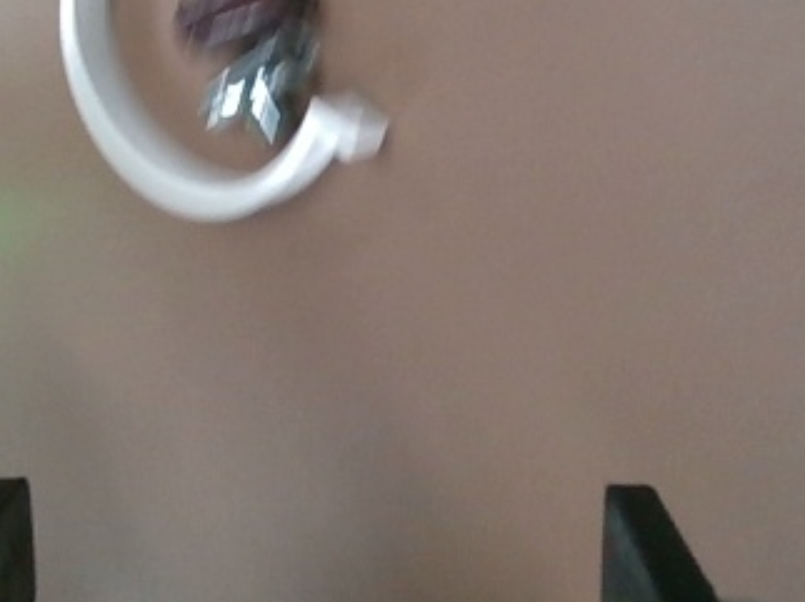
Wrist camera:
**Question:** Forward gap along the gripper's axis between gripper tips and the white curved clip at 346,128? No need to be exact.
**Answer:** 0.24 m

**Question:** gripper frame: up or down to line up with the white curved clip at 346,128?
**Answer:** up

